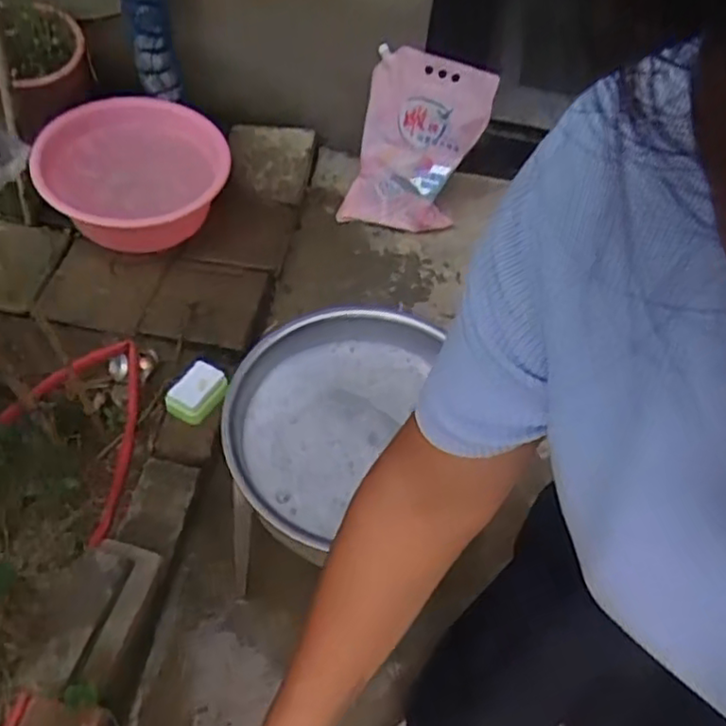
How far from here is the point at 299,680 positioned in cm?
46.6

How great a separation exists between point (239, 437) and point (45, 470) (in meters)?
0.491

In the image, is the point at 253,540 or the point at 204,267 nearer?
the point at 253,540

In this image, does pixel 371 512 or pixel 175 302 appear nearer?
pixel 371 512

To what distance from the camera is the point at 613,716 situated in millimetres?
873

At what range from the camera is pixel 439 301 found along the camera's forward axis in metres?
1.680

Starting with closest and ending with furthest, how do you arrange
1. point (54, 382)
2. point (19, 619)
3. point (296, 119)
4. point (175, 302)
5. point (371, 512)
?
1. point (371, 512)
2. point (19, 619)
3. point (54, 382)
4. point (175, 302)
5. point (296, 119)

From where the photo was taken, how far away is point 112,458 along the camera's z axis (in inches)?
52.83

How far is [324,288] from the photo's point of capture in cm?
171.3

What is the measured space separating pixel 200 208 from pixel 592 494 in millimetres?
1420

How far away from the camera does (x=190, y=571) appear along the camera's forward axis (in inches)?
48.52

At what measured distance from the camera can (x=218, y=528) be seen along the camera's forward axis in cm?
127.6

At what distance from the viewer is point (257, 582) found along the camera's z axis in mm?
1248

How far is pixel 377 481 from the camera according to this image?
452 mm

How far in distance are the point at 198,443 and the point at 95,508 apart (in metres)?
0.217

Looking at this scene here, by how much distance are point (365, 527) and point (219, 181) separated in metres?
1.381

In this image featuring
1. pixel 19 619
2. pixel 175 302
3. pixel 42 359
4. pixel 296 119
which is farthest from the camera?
pixel 296 119

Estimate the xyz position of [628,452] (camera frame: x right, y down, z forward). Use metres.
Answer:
(0.126, 0.042, 0.321)

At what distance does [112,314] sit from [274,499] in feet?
3.111

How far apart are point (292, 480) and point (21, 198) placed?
1.224 m

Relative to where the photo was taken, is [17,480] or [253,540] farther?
[253,540]

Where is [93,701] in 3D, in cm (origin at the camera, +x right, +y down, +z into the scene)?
(-39.7, 49.9, 99.8)

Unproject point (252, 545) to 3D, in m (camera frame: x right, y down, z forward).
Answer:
(-0.204, 0.339, 1.256)
